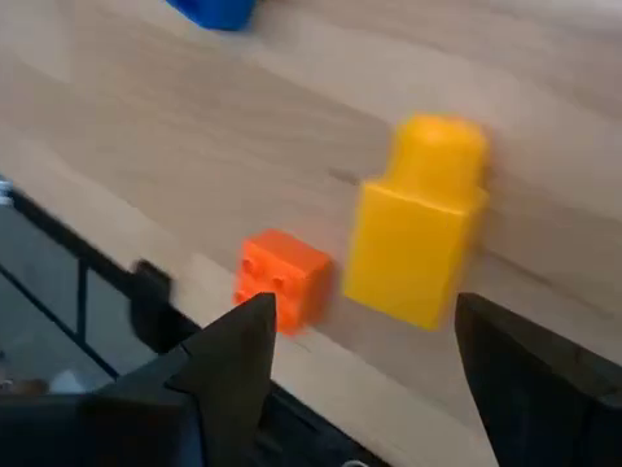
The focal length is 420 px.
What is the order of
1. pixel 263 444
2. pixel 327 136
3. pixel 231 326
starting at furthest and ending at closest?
pixel 263 444 → pixel 327 136 → pixel 231 326

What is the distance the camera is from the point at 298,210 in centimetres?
17.0

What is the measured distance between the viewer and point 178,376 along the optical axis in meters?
0.064

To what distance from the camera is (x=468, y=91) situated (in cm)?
12.3

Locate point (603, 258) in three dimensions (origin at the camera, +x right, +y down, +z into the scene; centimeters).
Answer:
(8.4, 0.7, 11.6)

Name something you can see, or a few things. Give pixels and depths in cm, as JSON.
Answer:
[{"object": "yellow block", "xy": [415, 240], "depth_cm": 11.4}, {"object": "small orange block", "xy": [283, 279], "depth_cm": 15.8}]

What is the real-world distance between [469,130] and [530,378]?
0.070 m

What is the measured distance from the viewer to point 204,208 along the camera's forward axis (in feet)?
0.655

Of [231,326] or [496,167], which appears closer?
[231,326]

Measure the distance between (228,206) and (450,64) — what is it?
11.0cm

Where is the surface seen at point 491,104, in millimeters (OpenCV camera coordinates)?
(53, -38, 121)

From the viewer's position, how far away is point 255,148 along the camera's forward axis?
17.3 centimetres

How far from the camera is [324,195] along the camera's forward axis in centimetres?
16.1

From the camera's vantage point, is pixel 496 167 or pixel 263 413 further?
pixel 263 413

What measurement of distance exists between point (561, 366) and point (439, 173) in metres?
0.059

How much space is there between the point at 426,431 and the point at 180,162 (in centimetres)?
15.9

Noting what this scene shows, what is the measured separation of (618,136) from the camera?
0.349ft

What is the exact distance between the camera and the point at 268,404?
0.677 ft
